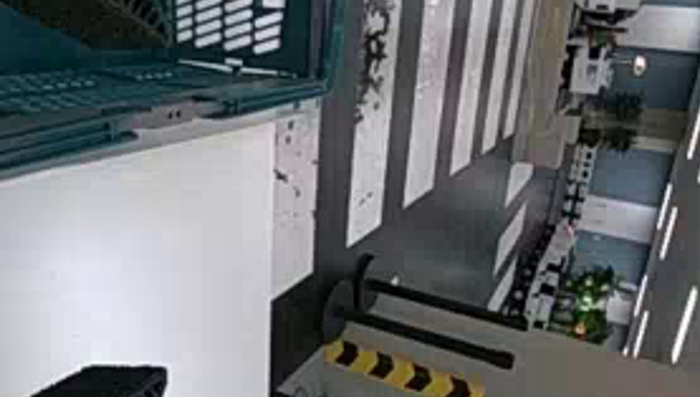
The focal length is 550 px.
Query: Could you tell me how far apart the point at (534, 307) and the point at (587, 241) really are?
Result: 5.95 meters
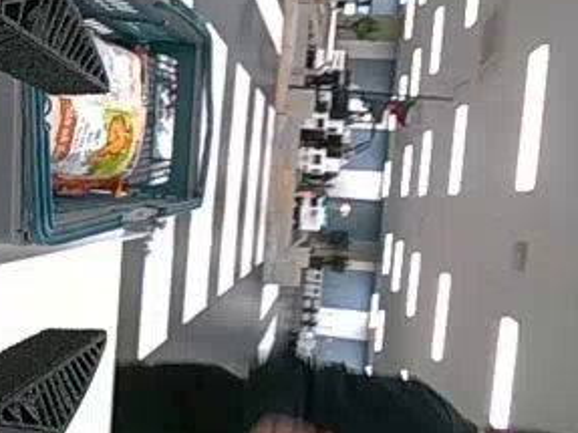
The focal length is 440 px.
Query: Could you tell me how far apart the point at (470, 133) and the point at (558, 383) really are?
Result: 3.59 meters
